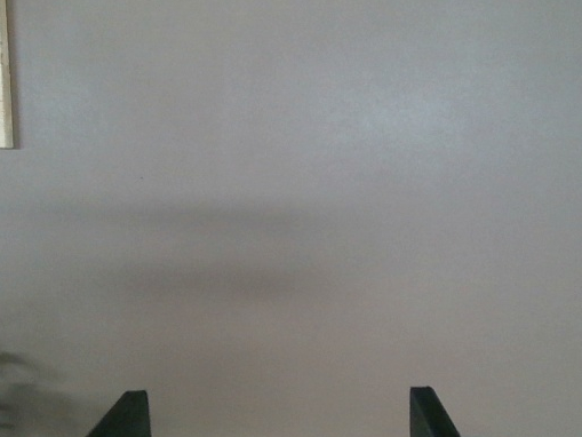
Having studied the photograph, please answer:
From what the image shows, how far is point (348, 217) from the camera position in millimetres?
623

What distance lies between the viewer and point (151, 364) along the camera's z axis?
681 mm

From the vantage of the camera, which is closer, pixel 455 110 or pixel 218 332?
pixel 455 110

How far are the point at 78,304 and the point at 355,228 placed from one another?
431mm

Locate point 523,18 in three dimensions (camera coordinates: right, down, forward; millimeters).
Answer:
(302, -260, 566)

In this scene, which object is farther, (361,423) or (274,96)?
(361,423)

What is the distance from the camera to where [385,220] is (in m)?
0.620

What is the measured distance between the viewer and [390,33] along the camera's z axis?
1.913ft

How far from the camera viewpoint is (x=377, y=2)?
579 mm

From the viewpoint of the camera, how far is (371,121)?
1.974 feet

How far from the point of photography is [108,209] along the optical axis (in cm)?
65.1

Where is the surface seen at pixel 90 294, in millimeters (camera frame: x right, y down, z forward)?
(-300, 115, 672)

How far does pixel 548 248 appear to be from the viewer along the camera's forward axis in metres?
0.606

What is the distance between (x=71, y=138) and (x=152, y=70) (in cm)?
15.3

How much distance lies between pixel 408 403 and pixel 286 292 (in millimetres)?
255

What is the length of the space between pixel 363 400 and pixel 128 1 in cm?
65.7

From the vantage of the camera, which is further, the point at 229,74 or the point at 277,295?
the point at 277,295

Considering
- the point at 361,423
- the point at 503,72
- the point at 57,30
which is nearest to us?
the point at 503,72

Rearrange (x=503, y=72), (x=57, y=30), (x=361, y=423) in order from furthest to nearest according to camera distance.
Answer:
(x=361, y=423) → (x=57, y=30) → (x=503, y=72)

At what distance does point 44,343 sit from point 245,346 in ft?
1.030

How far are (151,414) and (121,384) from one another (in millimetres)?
66

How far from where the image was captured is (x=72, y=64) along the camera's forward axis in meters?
0.624

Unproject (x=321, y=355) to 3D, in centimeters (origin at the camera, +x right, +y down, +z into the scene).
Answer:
(4.7, 20.5, 65.7)
